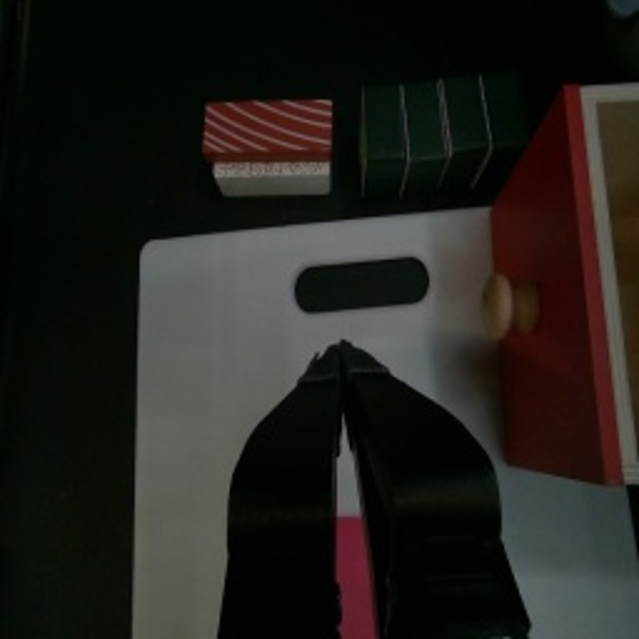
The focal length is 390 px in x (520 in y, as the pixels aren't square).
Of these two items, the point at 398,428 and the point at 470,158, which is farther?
the point at 470,158

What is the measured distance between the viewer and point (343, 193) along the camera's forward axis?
23.9cm

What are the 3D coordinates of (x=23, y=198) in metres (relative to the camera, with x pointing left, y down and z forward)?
(0.191, -0.060, 0.252)

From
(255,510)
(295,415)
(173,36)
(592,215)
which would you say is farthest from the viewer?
(173,36)

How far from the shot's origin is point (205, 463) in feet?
0.70

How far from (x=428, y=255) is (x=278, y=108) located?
0.11 meters

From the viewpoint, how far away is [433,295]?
22.3 cm

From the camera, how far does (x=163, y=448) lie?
217 millimetres

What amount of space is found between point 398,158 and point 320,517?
17.0 centimetres

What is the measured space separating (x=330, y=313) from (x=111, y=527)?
0.15 metres

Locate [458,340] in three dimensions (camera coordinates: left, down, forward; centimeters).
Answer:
(-7.9, 0.9, 21.8)

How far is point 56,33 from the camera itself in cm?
27.5

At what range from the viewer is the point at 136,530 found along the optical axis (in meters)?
0.21

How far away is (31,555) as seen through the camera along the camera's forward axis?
0.21 m

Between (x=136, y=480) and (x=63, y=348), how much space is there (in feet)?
0.25

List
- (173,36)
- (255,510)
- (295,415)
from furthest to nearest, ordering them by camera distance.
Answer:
1. (173,36)
2. (295,415)
3. (255,510)

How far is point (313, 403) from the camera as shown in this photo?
0.327ft

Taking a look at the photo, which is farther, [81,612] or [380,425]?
[81,612]

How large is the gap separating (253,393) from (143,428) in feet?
0.21

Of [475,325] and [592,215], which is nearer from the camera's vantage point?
[592,215]

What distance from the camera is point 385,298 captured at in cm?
22.5

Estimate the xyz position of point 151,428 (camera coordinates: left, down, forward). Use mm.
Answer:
(94, 46, 219)

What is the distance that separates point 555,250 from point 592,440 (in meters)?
0.06
